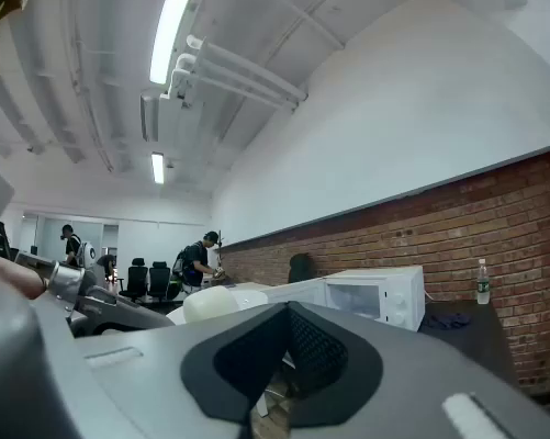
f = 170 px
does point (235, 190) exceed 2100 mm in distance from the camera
yep
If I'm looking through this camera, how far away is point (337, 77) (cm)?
Point (337, 77) sits about 122.7 cm away.
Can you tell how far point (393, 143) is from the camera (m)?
About 0.845 m.
